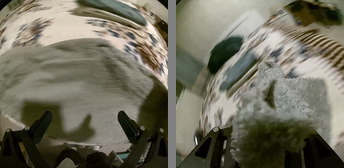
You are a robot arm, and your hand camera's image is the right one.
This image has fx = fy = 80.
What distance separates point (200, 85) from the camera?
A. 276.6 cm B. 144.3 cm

B

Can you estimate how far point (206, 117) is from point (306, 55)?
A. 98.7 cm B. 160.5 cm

A

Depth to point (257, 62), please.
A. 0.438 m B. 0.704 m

A

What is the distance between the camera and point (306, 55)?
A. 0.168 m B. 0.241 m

B

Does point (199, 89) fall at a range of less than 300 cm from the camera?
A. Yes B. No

A

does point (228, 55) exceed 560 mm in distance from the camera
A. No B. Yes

B

